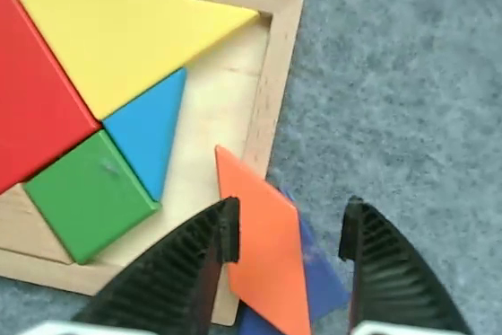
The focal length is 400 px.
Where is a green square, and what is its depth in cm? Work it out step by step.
Position in the image: (90, 196)
Endpoints: (62, 157), (120, 236)
Apparent size = √((120 − 62)² + (236 − 157)²) = 98 px
True size ≈ 3.5 cm
Distance = focal length × true size / apparent size = 400 × 3.5 / 98 = 14.3 cm
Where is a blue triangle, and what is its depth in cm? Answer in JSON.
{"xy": [142, 127], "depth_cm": 14.4}
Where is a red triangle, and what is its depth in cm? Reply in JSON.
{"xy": [30, 115], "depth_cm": 14.5}
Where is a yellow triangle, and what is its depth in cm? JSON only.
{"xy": [117, 38], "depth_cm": 14.4}
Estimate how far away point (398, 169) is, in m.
0.150
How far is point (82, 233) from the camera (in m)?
0.145
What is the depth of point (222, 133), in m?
0.151
